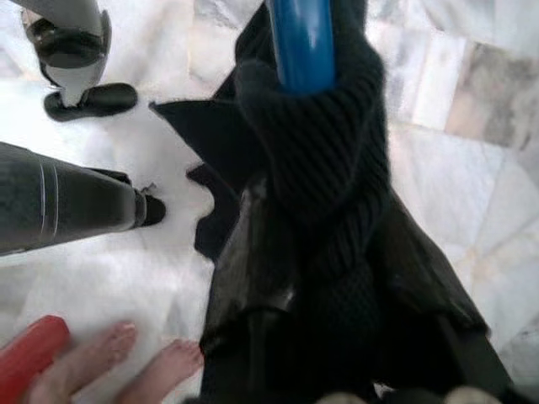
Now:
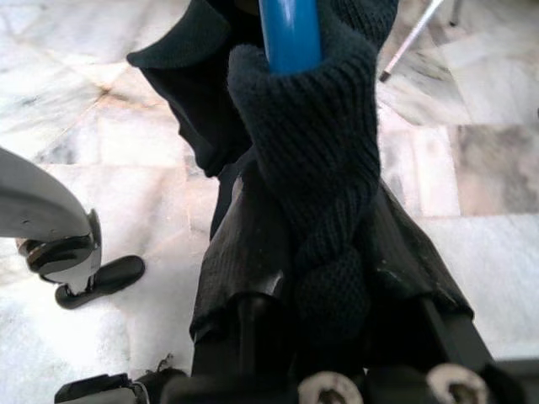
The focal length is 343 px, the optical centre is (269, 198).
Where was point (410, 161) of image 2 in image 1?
[419, 65]
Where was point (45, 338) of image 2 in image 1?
[32, 142]
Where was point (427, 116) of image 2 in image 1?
[452, 22]
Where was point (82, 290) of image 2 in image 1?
[74, 104]
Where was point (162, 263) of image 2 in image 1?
[156, 99]
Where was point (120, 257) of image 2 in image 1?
[114, 82]
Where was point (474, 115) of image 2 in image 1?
[497, 36]
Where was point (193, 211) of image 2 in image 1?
[194, 54]
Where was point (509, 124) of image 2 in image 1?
[523, 56]
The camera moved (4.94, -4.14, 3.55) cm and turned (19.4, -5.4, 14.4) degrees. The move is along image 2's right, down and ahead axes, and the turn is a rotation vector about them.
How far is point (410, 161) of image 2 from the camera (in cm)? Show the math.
Match in image 1: (419, 65)
Lens distortion: small
With the camera's turn undone = (419, 65) rotated by (-19.4, 5.4, -14.4) degrees = (422, 149)
Disparity in x = 422 - 410 = 12 px
Pixels from centre = 422 - 269 = 153 px
Depth = (focal length * move right - pixels from centre * move ahead) / disparity = (343 * 4.94 - 153 * 3.55) / 12 = (1694.42 - 543.15) / 12 = 1151.27 / 12 = 95.9 cm
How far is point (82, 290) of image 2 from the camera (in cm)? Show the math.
Match in image 1: (74, 104)
Lens distortion: small
With the camera's turn undone = (74, 104) rotated by (-19.4, 5.4, -14.4) degrees = (115, 267)
Disparity in x = 115 - 82 = 33 px
Pixels from centre = 115 - 269 = -154 px
Depth = (focal length * move right - pixels from centre * move ahead) / disparity = (343 * 4.94 - (-154) * 3.55) / 33 = (1694.42 - (-546.7)) / 33 = 2241.12 / 33 = 67.9 cm
